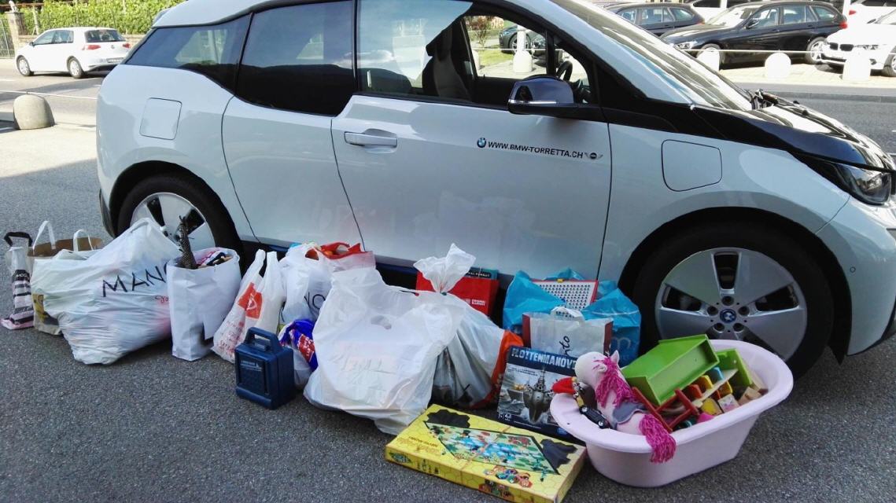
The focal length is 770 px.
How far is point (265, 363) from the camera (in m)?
3.324
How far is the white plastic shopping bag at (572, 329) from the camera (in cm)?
325.0
